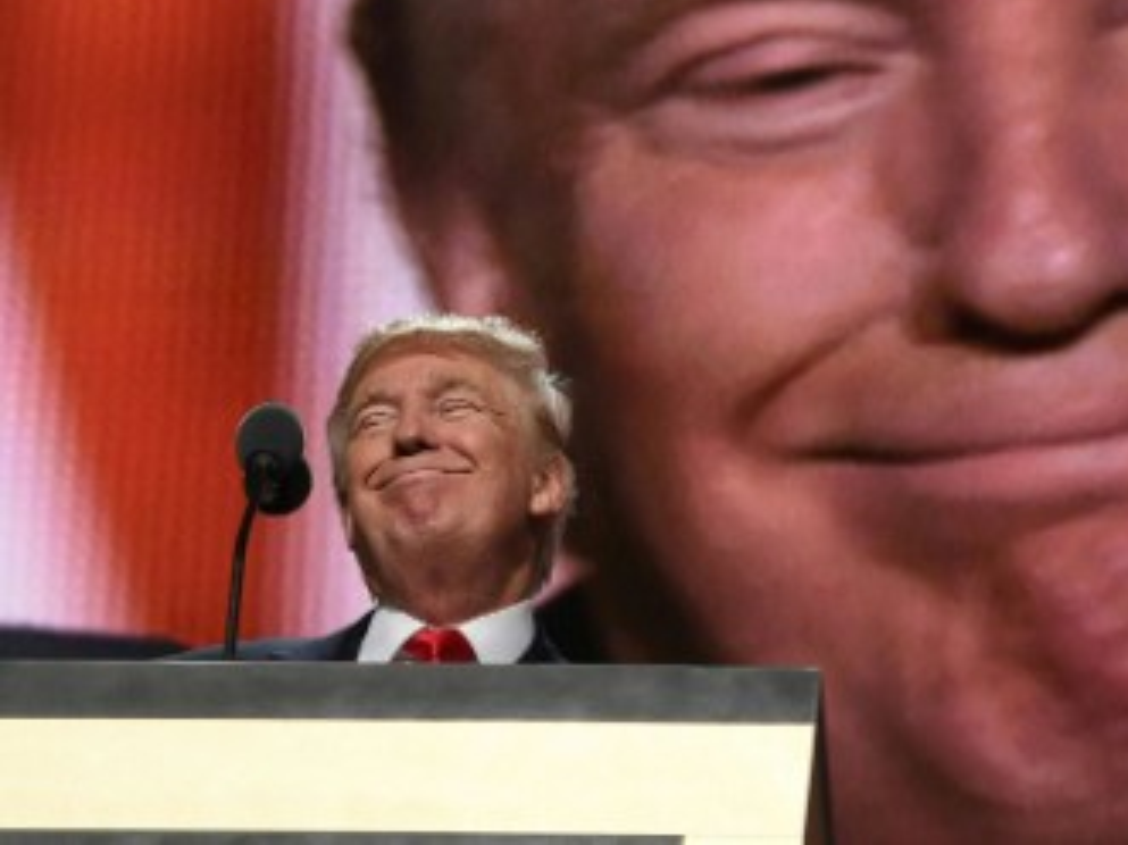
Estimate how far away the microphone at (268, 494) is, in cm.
385.5
